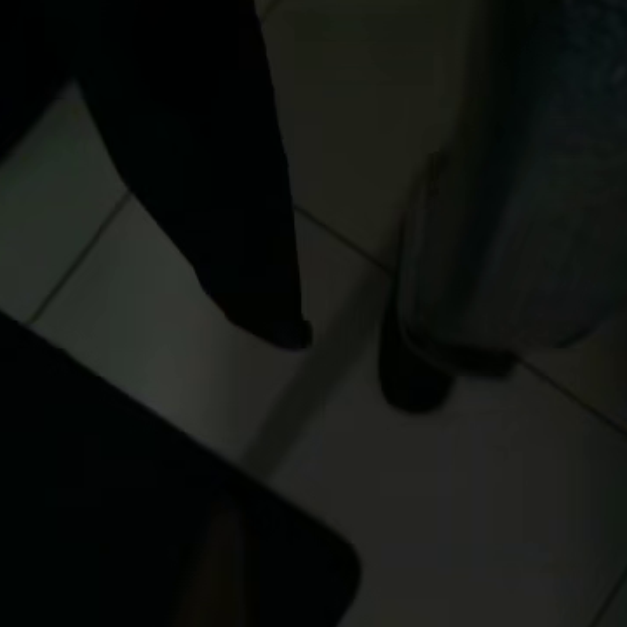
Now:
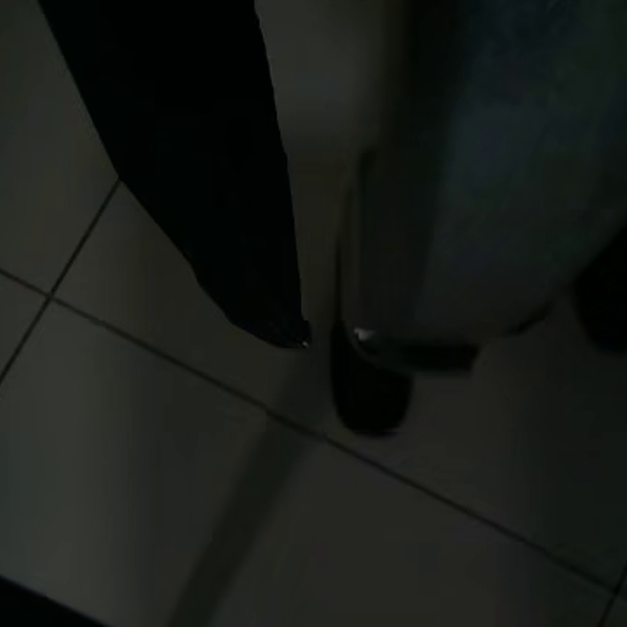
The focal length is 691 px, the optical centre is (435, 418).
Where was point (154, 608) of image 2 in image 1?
[237, 428]
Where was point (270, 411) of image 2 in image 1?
[369, 258]
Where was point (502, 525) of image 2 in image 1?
[578, 395]
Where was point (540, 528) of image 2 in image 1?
[615, 403]
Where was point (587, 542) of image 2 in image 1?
out of view
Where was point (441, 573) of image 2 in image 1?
[514, 433]
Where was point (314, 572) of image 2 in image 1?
[392, 415]
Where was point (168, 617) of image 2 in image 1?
[249, 439]
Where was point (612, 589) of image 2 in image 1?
out of view
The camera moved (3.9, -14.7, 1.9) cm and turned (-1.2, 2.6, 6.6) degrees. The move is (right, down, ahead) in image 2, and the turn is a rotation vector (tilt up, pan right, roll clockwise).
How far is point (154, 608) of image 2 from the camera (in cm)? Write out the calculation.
Same point in image 1: (237, 428)
Lens distortion: small
Corrected for the turn = (237, 428) rotated by (1.2, -2.6, -6.6) degrees = (204, 438)
Shift in y = 438 − 608 = -170 px
Pixels from centre = 438 − 418 = 20 px
Depth = (focal length × move down − pixels from centre × move ahead) ÷ shift = (691 × (-14.7) − 20 × 1.9) ÷ (-170) = (-10157.7 − 38) ÷ (-170) = -10195.7 ÷ (-170) = 60.0 cm
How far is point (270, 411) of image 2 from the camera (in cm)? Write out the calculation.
Same point in image 1: (369, 258)
Lens distortion: small
Corrected for the turn = (369, 258) rotated by (1.2, -2.6, -6.6) degrees = (318, 252)
Shift in y = 252 − 411 = -159 px
Pixels from centre = 252 − 418 = -166 px
Depth = (focal length × move down − pixels from centre × move ahead) ÷ shift = (691 × (-14.7) − (-166) × 1.9) ÷ (-159) = (-10157.7 − (-315.4)) ÷ (-159) = -9842.3 ÷ (-159) = 61.9 cm
